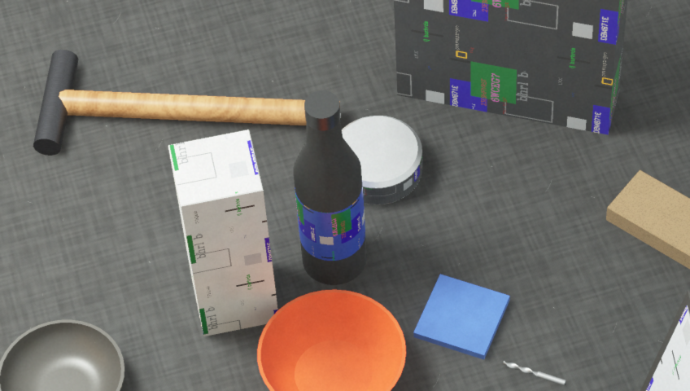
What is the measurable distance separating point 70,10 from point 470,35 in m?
0.438

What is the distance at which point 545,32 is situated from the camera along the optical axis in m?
2.069

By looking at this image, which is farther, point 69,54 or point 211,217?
point 69,54

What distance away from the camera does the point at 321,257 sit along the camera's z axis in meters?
2.046

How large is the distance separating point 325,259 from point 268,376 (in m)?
0.127

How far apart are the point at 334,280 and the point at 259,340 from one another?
110 mm

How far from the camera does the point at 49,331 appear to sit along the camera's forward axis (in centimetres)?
203.7

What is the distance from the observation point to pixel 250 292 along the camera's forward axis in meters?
2.011

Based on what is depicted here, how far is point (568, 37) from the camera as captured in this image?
2.066 meters

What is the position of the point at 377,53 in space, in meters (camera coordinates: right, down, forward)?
(0.033, -0.140, 2.239)

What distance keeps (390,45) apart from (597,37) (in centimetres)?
26.4

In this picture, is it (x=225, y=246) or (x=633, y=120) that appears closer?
(x=225, y=246)

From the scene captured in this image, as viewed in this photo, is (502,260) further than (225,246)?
Yes

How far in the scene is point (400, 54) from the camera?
215.4 centimetres

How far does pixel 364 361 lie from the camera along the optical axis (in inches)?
79.79

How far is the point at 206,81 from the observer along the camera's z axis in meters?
2.227

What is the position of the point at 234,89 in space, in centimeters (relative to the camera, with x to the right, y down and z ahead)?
(-10.8, -10.4, 222.0)
